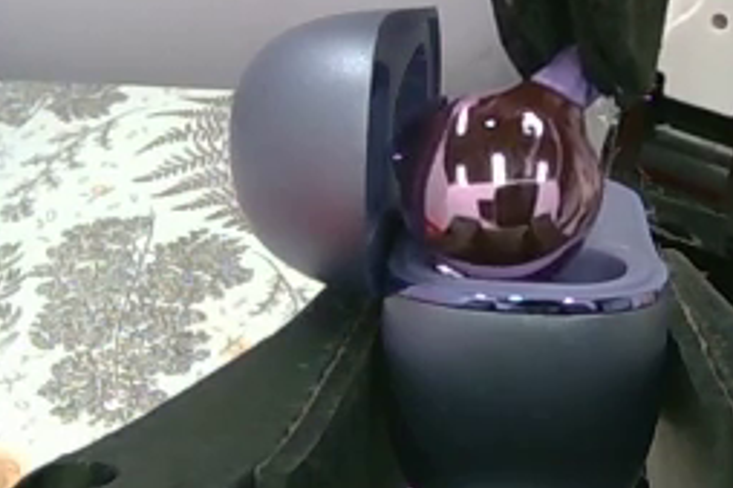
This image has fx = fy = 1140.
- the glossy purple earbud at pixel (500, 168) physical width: 1.9 centimetres.
